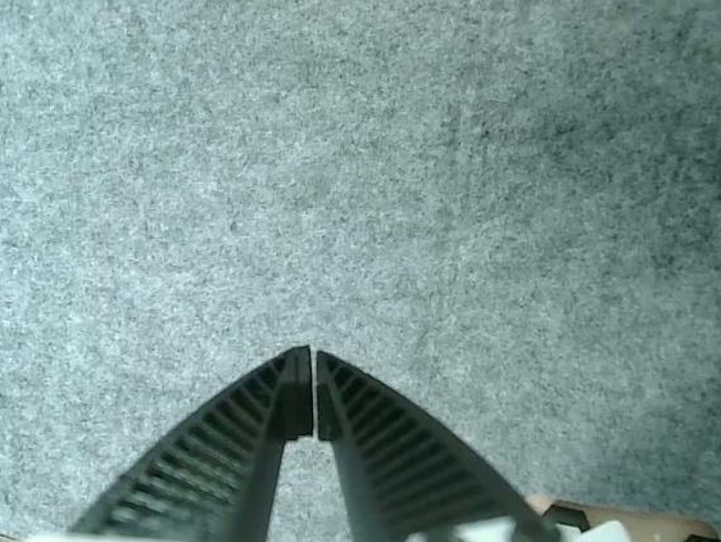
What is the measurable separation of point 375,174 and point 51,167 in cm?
16.2

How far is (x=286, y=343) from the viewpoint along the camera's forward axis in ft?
0.88

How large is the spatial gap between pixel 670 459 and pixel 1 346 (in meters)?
0.32

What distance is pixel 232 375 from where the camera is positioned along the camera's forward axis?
0.28m

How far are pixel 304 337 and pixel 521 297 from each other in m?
0.10

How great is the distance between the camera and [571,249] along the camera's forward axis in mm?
240

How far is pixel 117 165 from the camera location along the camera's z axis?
0.902 feet

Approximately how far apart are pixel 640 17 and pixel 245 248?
7.36 inches

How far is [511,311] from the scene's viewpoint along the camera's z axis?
24.6 centimetres

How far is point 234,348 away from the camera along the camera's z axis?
27.3 centimetres

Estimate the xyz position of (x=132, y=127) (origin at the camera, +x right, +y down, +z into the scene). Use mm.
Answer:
(-108, -68, 271)

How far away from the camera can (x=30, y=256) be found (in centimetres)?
29.0

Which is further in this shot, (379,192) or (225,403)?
(379,192)

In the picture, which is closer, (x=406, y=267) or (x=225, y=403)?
(x=225, y=403)

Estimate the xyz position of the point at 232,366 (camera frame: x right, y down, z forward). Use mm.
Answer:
(-61, 46, 275)

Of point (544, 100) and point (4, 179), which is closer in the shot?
point (544, 100)

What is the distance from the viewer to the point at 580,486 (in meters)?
0.25

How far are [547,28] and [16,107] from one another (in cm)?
25.0

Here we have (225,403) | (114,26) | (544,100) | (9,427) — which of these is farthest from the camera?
(9,427)

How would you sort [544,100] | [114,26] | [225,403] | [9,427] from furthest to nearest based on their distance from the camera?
[9,427]
[114,26]
[544,100]
[225,403]

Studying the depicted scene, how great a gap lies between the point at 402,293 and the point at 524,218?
2.35 inches

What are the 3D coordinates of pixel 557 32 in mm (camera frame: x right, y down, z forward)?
(78, -94, 232)

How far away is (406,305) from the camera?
0.836 ft
